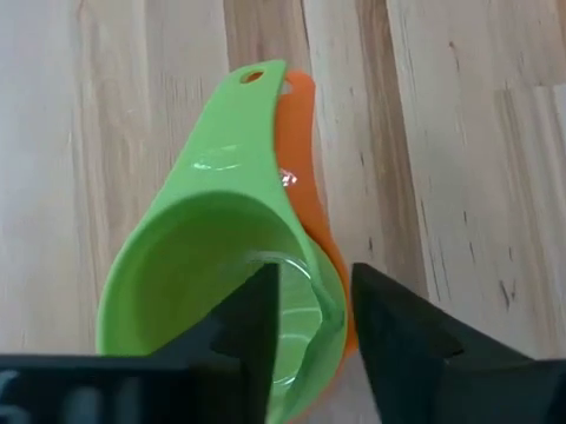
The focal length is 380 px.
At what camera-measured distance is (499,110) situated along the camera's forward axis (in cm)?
19.7

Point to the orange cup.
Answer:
(307,177)

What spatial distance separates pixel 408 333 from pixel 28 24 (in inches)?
10.04

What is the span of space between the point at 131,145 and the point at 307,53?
0.106 m

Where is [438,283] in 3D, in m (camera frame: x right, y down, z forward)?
(0.077, 0.035, 0.188)

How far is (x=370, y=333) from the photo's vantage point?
0.088 m

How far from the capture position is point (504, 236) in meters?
0.189

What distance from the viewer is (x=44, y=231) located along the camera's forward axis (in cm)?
19.9

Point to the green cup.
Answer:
(215, 273)

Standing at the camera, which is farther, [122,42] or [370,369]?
[122,42]

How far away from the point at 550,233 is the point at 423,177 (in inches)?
2.68

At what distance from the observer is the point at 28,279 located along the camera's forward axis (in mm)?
196

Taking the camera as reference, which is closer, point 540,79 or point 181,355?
point 181,355

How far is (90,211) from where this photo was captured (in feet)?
0.654

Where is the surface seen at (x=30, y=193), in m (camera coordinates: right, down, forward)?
(-0.134, -0.010, 0.202)

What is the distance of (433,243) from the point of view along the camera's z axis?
0.190 m

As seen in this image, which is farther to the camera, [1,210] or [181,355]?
[1,210]

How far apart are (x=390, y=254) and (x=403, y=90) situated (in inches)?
3.42

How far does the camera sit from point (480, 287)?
18.6 centimetres
